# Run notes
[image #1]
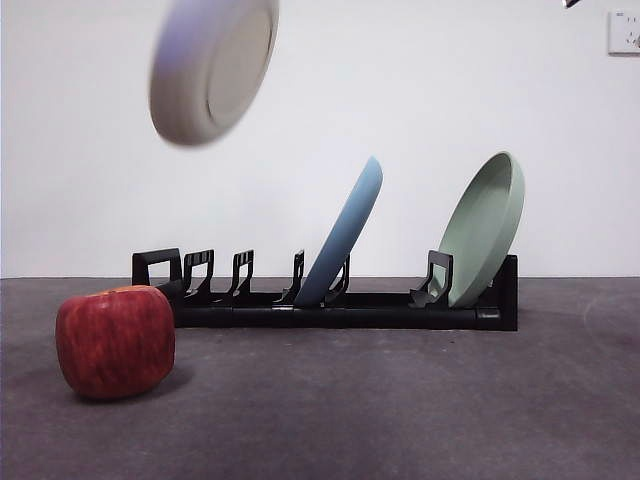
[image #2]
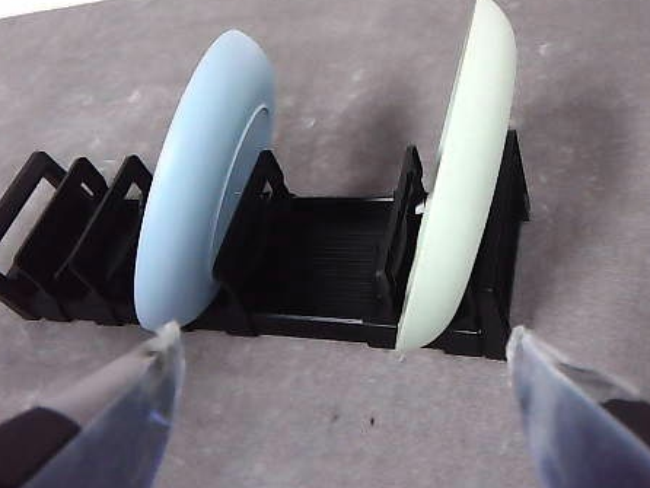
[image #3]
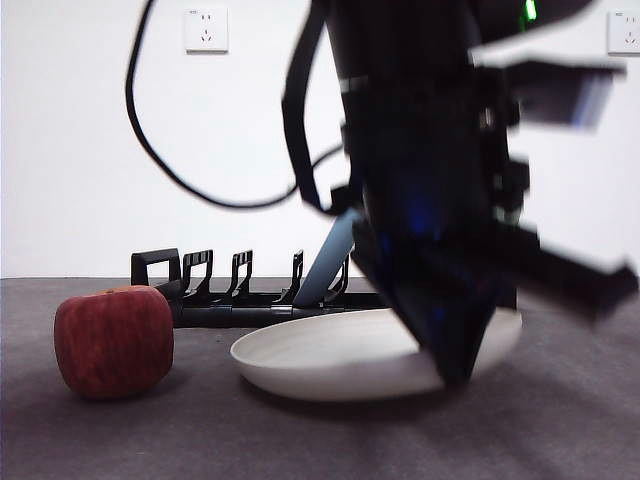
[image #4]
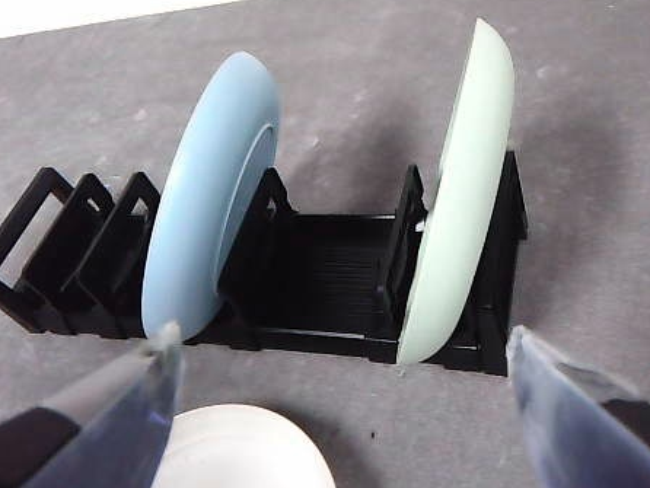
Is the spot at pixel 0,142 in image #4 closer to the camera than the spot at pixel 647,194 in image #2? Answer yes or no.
No

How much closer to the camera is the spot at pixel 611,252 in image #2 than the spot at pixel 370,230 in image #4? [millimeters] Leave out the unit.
87

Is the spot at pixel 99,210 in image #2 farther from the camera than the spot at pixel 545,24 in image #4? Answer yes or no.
No

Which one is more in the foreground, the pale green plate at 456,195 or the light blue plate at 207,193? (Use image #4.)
pale green plate

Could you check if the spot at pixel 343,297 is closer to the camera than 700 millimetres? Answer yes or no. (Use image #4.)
Yes

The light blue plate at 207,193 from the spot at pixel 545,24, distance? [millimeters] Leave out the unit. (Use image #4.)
402

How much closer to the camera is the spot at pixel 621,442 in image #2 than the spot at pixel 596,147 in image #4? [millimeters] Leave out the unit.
400

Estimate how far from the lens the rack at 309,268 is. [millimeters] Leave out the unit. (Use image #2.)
487

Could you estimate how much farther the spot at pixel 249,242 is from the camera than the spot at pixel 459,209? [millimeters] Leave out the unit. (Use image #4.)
171

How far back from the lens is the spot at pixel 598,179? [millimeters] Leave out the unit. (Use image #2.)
452

